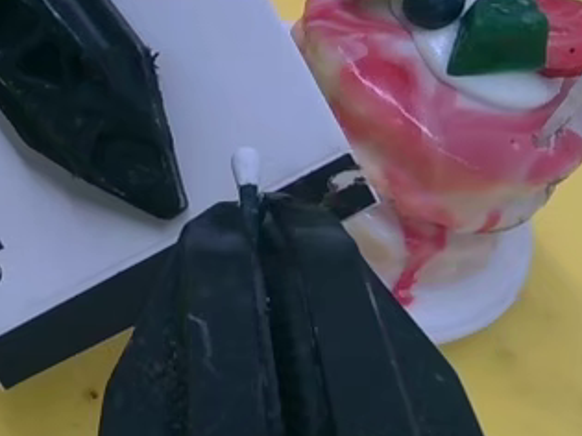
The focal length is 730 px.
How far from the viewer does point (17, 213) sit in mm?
129

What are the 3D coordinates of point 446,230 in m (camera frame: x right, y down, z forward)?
(0.040, 0.003, 0.199)

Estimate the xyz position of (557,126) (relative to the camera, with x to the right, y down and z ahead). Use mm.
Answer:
(63, -22, 184)

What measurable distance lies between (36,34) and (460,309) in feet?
0.489

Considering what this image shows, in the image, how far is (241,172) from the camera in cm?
11.9

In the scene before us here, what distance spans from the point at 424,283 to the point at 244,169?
109mm

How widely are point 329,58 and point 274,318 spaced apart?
0.381 feet

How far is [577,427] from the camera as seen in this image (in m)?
0.227

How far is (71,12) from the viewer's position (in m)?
0.115

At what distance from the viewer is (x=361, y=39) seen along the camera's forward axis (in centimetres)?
18.2

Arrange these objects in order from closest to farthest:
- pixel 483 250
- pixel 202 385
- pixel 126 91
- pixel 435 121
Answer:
pixel 202 385, pixel 126 91, pixel 435 121, pixel 483 250

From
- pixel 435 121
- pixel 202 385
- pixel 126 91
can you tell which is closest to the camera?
pixel 202 385

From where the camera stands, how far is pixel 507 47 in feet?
0.570

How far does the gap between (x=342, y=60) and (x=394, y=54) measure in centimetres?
1.3

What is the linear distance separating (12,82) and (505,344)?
0.173 meters

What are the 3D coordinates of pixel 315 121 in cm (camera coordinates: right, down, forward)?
(0.4, -1.7, 12.7)

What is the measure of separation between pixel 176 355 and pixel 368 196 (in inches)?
2.59

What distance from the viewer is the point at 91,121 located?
11.9 cm

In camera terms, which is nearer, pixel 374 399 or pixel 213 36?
pixel 374 399

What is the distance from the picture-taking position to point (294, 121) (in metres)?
0.127

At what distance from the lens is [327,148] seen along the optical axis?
5.01 inches

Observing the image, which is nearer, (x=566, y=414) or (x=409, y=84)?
(x=409, y=84)

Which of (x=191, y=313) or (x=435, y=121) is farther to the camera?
(x=435, y=121)
